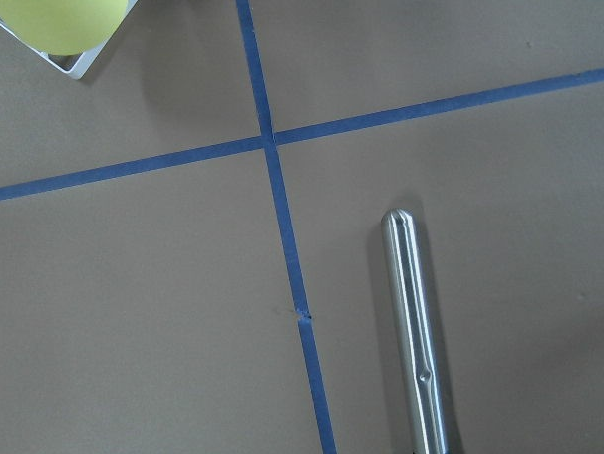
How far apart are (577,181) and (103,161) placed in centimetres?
35.8

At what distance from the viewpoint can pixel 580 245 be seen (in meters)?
0.345

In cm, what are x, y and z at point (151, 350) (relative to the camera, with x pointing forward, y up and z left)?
(35.0, -9.4, 11.4)

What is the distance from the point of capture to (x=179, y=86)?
35.5cm

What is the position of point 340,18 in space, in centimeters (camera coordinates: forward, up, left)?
(35.4, 15.8, -2.9)

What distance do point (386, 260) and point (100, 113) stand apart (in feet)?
0.801

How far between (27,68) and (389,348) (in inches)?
13.78

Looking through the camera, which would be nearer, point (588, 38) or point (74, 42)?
point (74, 42)

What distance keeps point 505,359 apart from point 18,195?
390 millimetres

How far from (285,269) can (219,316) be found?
6.1 cm

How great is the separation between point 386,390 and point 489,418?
0.080 metres

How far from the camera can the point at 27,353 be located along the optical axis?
352mm

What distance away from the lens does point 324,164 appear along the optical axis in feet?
1.152

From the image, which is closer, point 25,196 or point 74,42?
point 74,42

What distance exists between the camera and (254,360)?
0.348 meters

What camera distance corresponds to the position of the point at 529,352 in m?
0.344

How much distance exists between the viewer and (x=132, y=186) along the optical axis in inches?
13.93

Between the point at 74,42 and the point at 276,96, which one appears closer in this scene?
the point at 74,42

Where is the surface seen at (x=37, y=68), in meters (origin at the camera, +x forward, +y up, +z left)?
(0.358, 0.122, 0.204)

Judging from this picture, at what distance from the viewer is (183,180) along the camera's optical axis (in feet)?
1.158

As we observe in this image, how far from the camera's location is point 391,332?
0.346m
